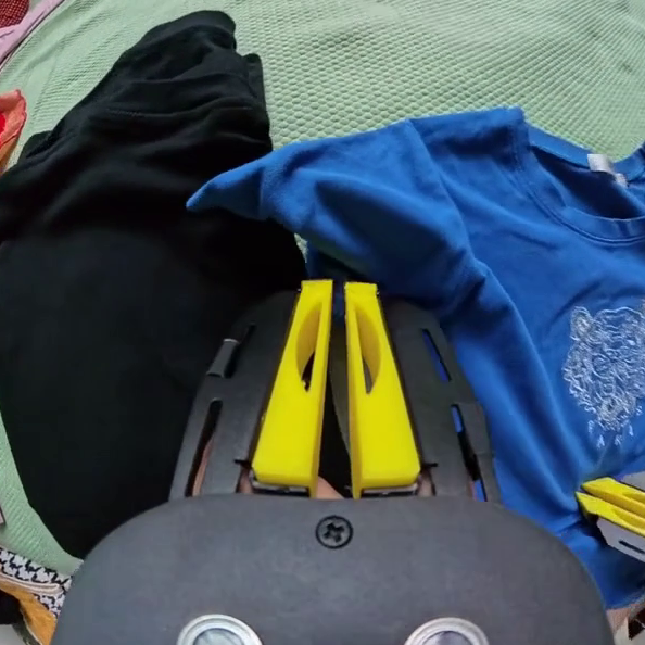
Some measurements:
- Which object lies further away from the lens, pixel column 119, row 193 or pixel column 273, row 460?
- Pixel column 119, row 193.
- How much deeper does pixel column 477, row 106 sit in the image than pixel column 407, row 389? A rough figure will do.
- 4 inches.
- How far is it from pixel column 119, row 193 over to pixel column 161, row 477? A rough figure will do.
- 6 inches.
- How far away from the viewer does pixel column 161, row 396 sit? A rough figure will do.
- 6 inches.
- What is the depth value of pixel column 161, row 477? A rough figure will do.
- 6 inches.
